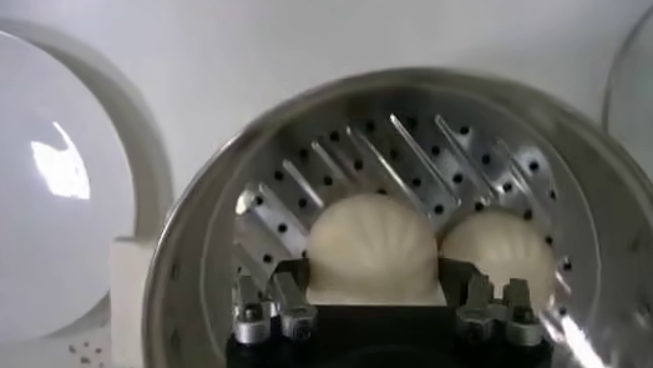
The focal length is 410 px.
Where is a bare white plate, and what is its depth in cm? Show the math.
Pixel: (41, 174)
Endpoints: (43, 51), (43, 334)
Size in the image = 334 - 51 = 283 px
Physical size ≈ 29.5 cm
Depth = focal length * physical size / size in the image = 410 * 29.5 / 283 = 42.7 cm
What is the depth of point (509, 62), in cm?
40.9
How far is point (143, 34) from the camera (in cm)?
39.9
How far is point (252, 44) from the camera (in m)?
0.40
